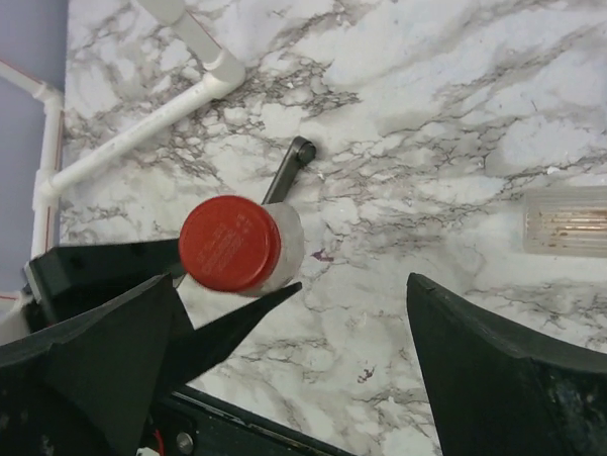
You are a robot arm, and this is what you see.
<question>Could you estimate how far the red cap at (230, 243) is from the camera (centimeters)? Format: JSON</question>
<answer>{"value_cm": 15.3}</answer>
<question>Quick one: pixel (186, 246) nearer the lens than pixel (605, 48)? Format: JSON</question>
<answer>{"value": true}</answer>
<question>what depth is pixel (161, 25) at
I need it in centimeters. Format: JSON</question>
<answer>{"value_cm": 56.2}</answer>
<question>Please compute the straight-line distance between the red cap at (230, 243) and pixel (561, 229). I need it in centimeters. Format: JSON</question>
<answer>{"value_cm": 25.3}</answer>
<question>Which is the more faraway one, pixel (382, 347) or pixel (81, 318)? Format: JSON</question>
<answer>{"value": "pixel (382, 347)"}</answer>
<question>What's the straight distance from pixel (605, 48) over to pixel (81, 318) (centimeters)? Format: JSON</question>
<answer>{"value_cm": 40.1}</answer>
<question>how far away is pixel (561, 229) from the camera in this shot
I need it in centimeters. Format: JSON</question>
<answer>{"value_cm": 28.6}</answer>
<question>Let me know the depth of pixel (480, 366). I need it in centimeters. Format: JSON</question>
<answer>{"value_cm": 8.7}</answer>
